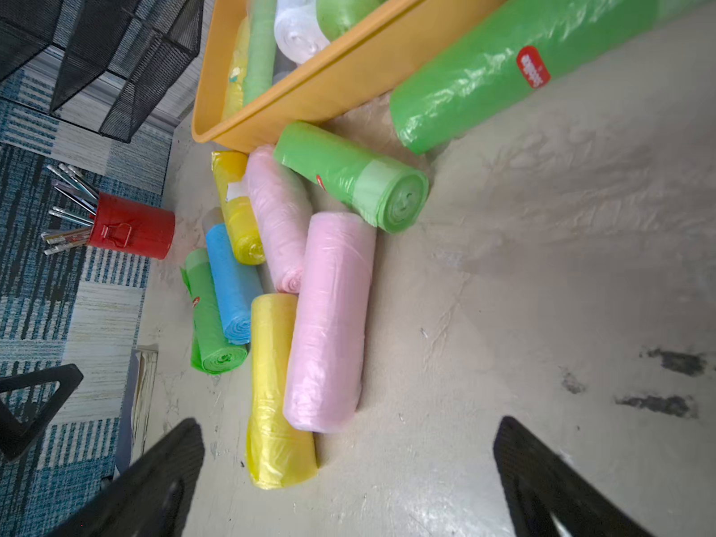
The photo places the pink roll at pixel x=327, y=321 at a depth of 7.9 inches.
Looking through the camera, the spot at pixel x=623, y=436 is about 5.3 inches away.
By my estimate, the spot at pixel x=199, y=39 is 14.7 inches from the camera.
The distance from the spot at pixel x=199, y=39 to the pink roll at pixel x=327, y=321 is 15.6 inches.
The spot at pixel x=309, y=434 and the spot at pixel x=138, y=308 are 24.8 inches apart.
The spot at pixel x=1, y=466 and the spot at pixel x=623, y=436 sit about 33.7 inches from each other.
From the lens, the spot at pixel x=469, y=460 is about 6.7 inches away.
In this image, the spot at pixel x=138, y=308 is behind the spot at pixel x=309, y=434 by roughly 16.9 inches.
